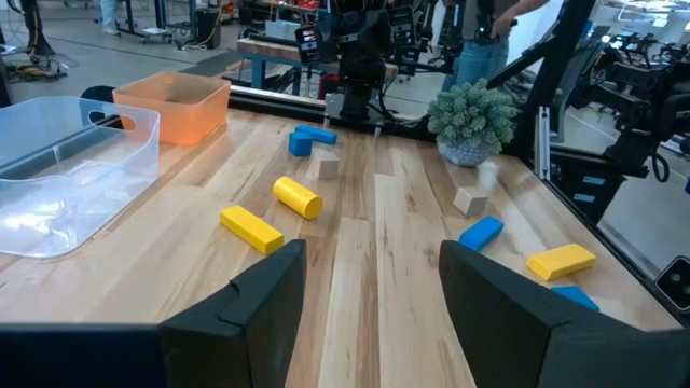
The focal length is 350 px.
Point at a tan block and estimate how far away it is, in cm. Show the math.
Location: (470, 201)
Opposite edges: (456, 196), (485, 207)
Apparent span = sqrt((485 - 456)^2 + (207 - 196)^2) = 31 px
Actual span ≈ 4.2 cm
Depth = focal length * actual span / apparent span = 350 * 4.2 / 31 = 47.4 cm
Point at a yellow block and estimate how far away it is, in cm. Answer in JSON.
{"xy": [566, 259], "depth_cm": 40.2}
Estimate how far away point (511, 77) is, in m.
0.661
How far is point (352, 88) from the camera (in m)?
0.721
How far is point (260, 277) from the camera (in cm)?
7.8
